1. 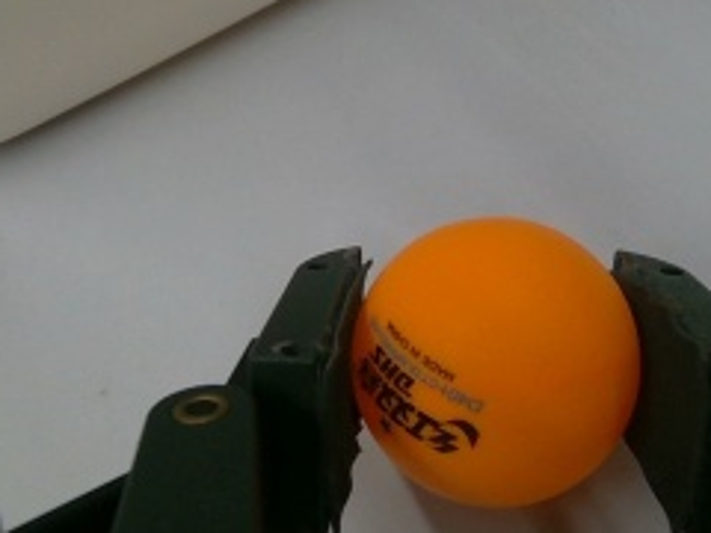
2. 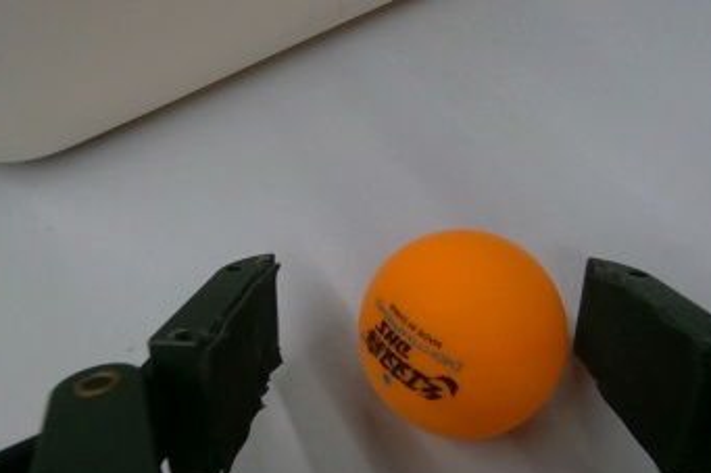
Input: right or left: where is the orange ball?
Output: right
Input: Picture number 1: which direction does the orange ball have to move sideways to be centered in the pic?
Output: left
